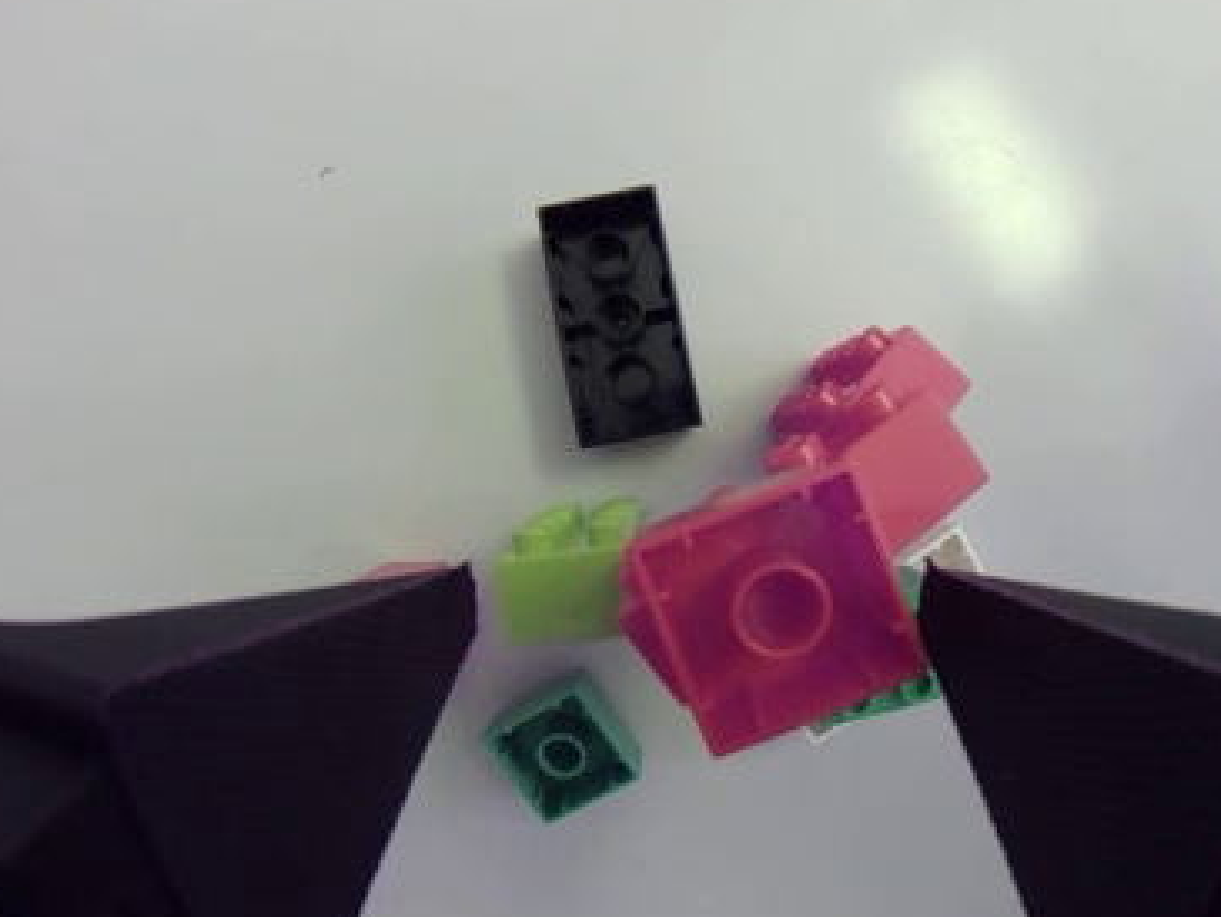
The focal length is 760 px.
the black brick near (620, 319), width approx. 31 mm
Depth estimate for the red brick near (777, 610), please. approx. 97 mm
What is the real-world size of the black brick near (620, 319) at its longest? approx. 63 mm
Which has the lower depth value, the black brick near (620, 319) or the light green brick near (560, 567)? the light green brick
